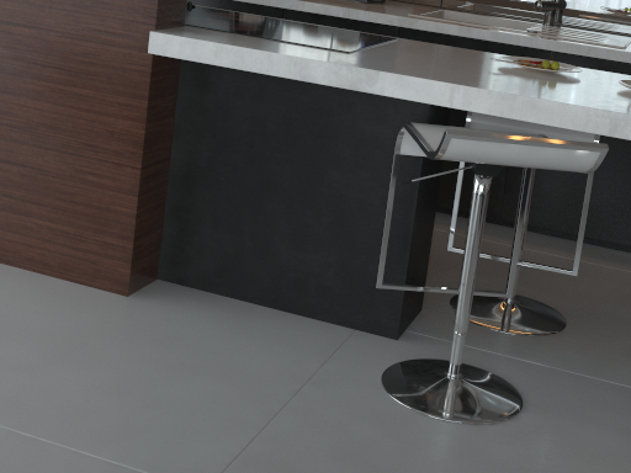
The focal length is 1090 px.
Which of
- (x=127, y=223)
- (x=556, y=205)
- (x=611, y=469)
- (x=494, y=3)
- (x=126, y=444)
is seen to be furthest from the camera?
(x=494, y=3)

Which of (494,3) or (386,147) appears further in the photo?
(494,3)

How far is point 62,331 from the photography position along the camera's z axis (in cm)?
285

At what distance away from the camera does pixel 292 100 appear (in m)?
3.01

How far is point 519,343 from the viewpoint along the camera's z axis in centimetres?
317

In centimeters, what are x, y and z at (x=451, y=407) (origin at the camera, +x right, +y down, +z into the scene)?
(32, 40, 269)

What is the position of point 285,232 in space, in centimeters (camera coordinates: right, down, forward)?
(-9, -1, 311)

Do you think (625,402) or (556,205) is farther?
(556,205)

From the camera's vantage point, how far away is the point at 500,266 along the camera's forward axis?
12.5ft

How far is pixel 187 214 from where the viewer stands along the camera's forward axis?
3.20 metres

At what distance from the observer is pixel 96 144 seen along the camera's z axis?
305cm

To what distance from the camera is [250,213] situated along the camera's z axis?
3135mm

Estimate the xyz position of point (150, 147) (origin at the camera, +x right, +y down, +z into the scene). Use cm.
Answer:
(-46, -25, 305)

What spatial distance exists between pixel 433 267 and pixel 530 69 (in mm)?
884

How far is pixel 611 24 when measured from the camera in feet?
15.1

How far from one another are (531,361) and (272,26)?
48.7 inches

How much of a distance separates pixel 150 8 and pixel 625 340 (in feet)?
5.53

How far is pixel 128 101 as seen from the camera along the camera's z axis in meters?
2.98

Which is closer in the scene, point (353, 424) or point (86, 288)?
point (353, 424)

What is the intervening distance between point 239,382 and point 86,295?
0.64 m

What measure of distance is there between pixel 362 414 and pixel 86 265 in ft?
3.22

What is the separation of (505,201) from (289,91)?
151 centimetres

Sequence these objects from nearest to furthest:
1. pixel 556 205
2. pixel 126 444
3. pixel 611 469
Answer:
pixel 126 444
pixel 611 469
pixel 556 205
